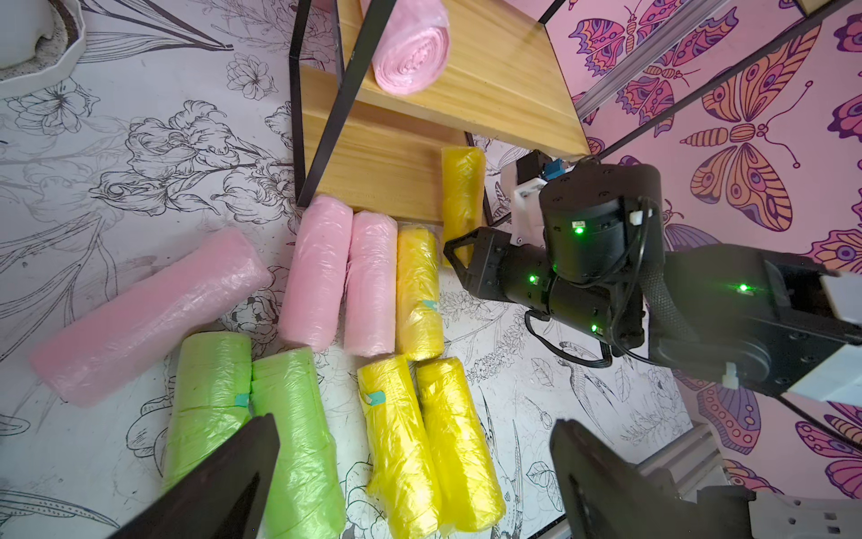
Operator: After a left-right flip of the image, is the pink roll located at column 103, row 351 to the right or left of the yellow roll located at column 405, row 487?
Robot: Right
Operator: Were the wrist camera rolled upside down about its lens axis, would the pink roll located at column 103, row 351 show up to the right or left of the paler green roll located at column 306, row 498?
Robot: Right
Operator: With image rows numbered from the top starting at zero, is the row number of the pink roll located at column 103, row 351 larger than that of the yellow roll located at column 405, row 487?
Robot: No
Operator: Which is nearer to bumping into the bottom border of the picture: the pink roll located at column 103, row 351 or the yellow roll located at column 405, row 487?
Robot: The yellow roll
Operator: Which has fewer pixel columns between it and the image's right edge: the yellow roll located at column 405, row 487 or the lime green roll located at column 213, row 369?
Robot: The yellow roll
